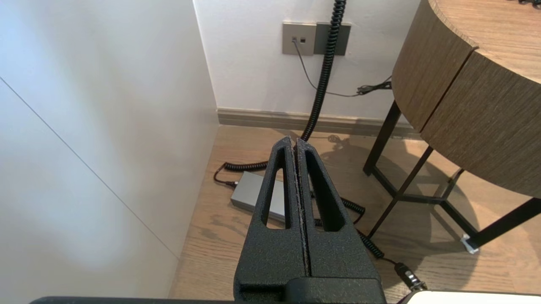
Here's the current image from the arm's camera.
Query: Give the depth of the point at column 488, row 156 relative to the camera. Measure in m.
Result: Depth: 0.352 metres.
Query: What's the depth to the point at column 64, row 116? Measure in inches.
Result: Its depth is about 13.0 inches.
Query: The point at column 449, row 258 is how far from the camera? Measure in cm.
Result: The depth is 70.9 centimetres.
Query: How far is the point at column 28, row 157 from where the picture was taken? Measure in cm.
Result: Around 29.0 centimetres.
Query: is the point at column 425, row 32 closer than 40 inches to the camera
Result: yes
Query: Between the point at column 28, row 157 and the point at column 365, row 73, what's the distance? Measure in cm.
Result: 75.1 centimetres
